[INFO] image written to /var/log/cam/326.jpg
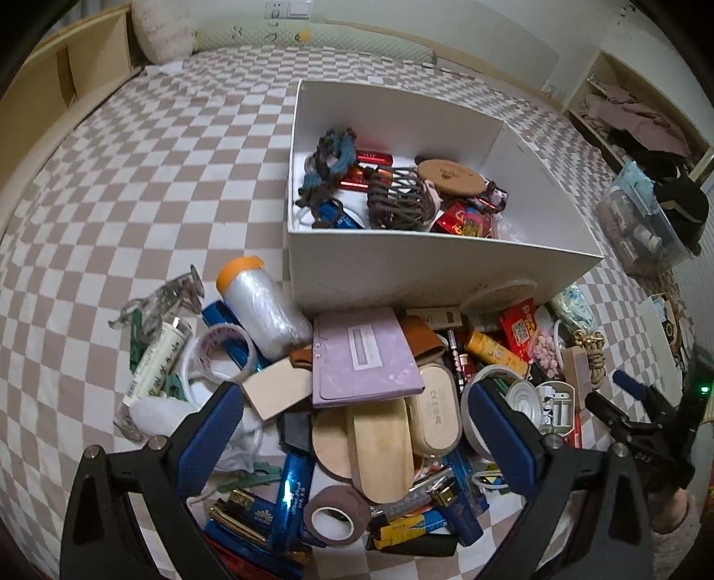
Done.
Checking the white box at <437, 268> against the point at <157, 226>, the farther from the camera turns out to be the point at <157, 226>.
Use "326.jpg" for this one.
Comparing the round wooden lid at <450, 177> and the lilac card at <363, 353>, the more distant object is the round wooden lid.
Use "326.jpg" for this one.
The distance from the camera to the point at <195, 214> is 26.2 centimetres.
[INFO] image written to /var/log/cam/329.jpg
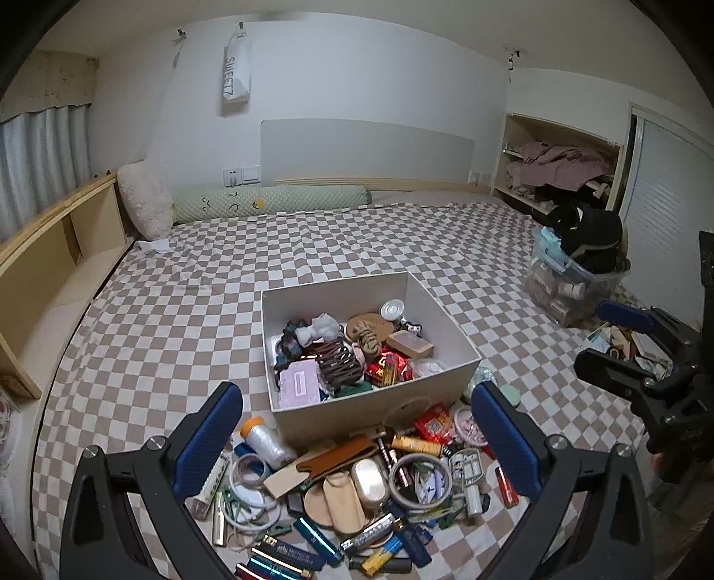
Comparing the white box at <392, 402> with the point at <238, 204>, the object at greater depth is the point at <238, 204>.
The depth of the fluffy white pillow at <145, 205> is 72.5 centimetres.
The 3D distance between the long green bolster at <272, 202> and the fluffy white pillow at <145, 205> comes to 54.0 centimetres.
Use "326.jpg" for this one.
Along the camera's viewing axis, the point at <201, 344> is 17.4 centimetres out.
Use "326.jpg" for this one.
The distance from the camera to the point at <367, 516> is 14.1 centimetres.
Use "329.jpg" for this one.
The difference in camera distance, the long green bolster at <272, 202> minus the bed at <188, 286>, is 43.1 centimetres.
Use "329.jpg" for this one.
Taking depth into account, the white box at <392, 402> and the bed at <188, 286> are 60.8 centimetres apart.
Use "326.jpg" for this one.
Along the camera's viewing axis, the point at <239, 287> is 19.6 centimetres out.
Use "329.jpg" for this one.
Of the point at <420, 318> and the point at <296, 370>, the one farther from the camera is the point at <420, 318>.
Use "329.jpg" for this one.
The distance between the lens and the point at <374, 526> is 26.3 centimetres.
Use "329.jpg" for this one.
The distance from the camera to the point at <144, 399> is 37.1 centimetres.
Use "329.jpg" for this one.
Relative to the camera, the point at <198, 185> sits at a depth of 102.8 centimetres.
